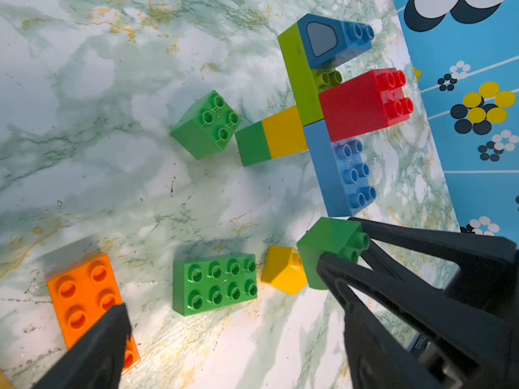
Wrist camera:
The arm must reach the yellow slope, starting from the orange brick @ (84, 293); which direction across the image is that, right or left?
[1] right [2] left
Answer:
1
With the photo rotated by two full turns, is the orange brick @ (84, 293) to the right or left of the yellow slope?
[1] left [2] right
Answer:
1
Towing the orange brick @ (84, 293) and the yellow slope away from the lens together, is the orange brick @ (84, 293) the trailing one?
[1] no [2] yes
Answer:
2
